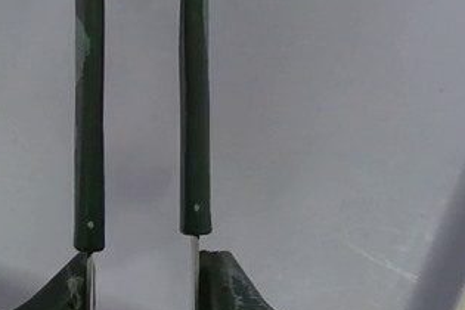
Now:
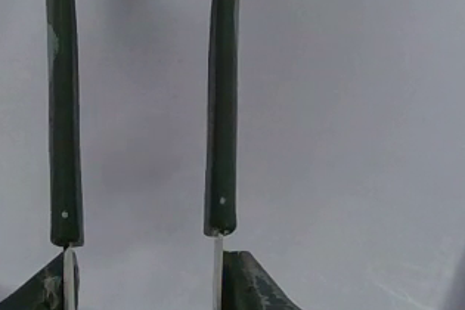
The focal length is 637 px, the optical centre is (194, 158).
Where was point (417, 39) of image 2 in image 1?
out of view
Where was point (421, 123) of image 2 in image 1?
[399, 76]
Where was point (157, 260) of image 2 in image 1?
[117, 223]
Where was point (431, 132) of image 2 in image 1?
[410, 85]
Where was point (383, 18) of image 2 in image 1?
out of view
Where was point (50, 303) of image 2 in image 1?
on the gripper
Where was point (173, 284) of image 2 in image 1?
[135, 248]
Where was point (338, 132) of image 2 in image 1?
[310, 85]
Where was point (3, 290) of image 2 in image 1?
out of view
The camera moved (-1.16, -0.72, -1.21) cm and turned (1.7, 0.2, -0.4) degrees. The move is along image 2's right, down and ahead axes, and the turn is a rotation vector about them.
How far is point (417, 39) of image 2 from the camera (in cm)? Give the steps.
Same point in image 1: out of view, so can't triangulate
Estimated depth ≈ 19.7 cm
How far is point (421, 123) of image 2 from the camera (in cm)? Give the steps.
Same point in image 1: (399, 76)
Lens distortion: small
Without the rotation = (399, 76) rotated by (-1.7, -0.2, 0.4) degrees = (396, 97)
Disparity in y = 97 - 123 = -26 px
Pixels from centre = 97 - 158 = -61 px
Depth = (focal length × move down - pixels from centre × move ahead) / disparity = (637 × (-0.72) - (-61) × (-1.21)) / (-26) = (-458.64 - 73.81) / (-26) = -532.45 / (-26) = 20.5 cm
